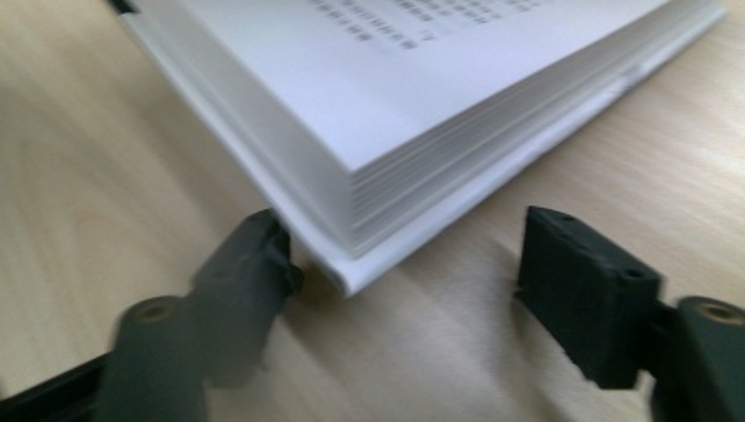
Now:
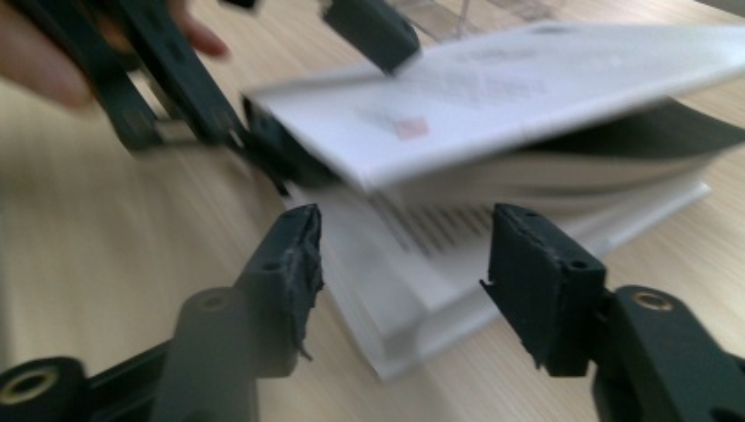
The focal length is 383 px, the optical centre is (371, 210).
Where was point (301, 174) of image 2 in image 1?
moved
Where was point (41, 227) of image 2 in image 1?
out of view
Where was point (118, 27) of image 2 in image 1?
out of view
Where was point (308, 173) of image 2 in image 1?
moved
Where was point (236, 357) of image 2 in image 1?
on the gripper
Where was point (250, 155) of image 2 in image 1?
moved
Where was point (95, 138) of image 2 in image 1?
out of view
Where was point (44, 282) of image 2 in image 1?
out of view
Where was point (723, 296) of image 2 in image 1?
[676, 87]
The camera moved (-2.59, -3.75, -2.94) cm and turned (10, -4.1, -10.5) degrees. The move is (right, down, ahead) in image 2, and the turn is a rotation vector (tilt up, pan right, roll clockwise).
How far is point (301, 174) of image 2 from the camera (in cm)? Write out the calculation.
Same point in image 1: it moved, so can't triangulate
Depth by eye ≈ 13.6 cm
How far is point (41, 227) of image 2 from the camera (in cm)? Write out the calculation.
Same point in image 1: out of view, so can't triangulate
Depth by eye ≈ 17.8 cm
